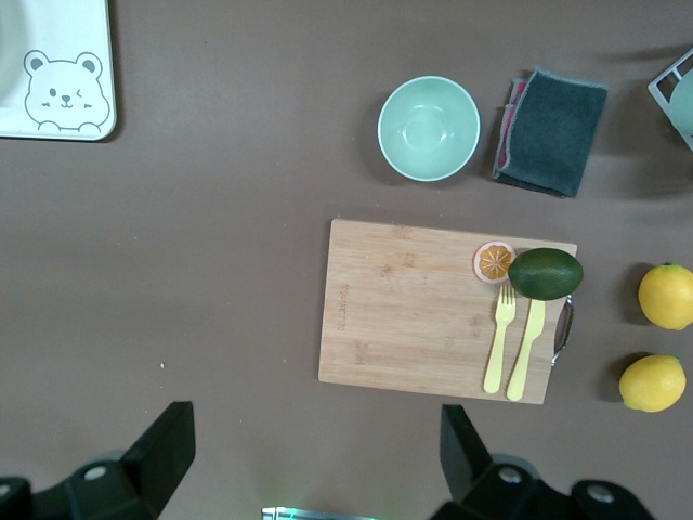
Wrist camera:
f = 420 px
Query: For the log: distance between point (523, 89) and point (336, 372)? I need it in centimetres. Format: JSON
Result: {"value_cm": 45.2}
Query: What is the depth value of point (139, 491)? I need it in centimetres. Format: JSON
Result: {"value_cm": 11.2}
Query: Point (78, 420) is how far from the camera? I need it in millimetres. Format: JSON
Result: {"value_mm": 665}
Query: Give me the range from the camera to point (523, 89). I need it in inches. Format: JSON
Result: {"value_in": 20.4}
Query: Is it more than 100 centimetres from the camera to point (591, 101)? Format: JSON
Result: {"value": false}
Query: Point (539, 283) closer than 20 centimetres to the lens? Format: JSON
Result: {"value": false}
